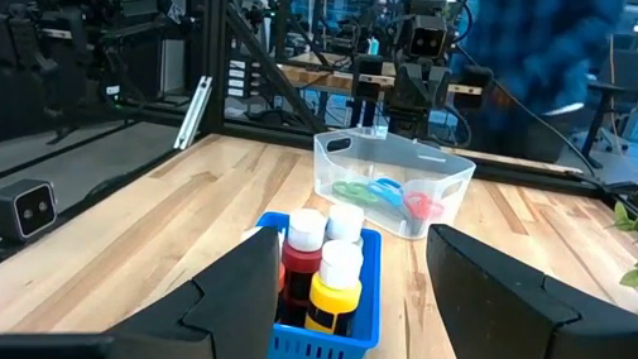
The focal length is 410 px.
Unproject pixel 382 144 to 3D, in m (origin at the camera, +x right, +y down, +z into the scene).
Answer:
(0.095, -0.052, 0.614)

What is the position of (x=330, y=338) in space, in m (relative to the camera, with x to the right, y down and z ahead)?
(0.007, 0.098, 0.255)

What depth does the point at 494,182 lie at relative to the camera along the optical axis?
0.733 metres

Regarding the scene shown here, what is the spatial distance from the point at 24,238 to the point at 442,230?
1.367ft

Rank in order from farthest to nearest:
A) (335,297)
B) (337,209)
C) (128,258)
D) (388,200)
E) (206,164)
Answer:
(206,164), (388,200), (128,258), (337,209), (335,297)

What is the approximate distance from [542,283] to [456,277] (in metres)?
0.022

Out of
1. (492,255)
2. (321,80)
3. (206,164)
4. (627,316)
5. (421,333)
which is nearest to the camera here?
(627,316)

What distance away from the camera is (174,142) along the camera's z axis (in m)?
0.714

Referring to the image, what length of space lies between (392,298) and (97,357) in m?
0.380

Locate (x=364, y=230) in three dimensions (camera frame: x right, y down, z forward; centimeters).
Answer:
(4.3, 4.8, 38.8)

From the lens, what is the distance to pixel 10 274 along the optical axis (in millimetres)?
356

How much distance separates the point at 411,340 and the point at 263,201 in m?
0.277

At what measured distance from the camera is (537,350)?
6.6 cm

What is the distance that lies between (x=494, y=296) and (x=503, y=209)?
60.4 centimetres

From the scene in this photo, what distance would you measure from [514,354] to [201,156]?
25.57 inches

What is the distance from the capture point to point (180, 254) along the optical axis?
41.5 centimetres

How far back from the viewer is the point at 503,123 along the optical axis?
93.0 centimetres

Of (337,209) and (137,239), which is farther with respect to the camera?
(137,239)

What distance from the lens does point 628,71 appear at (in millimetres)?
3901

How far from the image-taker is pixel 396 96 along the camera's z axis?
0.559 meters

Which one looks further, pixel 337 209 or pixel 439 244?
pixel 337 209

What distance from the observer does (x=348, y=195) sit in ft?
1.816

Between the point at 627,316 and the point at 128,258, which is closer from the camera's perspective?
the point at 627,316
